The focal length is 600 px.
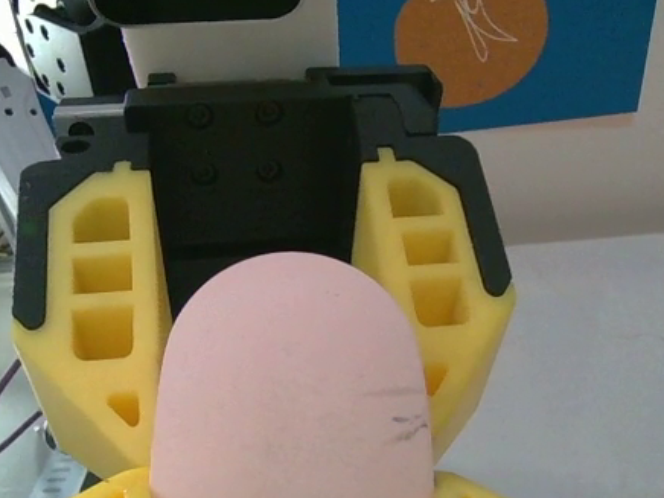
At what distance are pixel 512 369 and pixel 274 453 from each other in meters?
0.521

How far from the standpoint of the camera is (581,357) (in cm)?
56.8

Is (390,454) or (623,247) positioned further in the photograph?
(623,247)

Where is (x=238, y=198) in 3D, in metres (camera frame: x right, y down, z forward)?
(-0.024, -0.012, 0.149)

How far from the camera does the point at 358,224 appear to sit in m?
0.131

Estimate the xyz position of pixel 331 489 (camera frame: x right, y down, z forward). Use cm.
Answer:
(0.0, 3.3, 7.9)

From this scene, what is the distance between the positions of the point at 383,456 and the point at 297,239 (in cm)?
8.3

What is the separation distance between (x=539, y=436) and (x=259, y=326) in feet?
1.531

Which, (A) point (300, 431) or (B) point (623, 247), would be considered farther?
(B) point (623, 247)

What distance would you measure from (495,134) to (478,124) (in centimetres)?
2.5

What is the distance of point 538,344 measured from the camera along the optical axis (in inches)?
23.16

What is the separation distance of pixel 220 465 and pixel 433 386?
0.041 m

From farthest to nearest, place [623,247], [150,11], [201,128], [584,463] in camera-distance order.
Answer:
[623,247], [584,463], [201,128], [150,11]

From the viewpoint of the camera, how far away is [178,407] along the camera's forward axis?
82 mm

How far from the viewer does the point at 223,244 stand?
0.154 meters

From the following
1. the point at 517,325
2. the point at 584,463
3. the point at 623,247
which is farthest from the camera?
the point at 623,247

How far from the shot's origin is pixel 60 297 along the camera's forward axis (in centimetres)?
10.3

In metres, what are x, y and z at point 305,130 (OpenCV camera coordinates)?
(-0.007, -0.028, 0.144)

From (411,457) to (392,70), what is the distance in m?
0.104

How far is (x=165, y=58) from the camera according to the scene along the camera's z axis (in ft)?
0.473

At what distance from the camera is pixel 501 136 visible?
73.4 centimetres

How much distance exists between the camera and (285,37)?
0.146 m

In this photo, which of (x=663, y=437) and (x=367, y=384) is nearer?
(x=367, y=384)
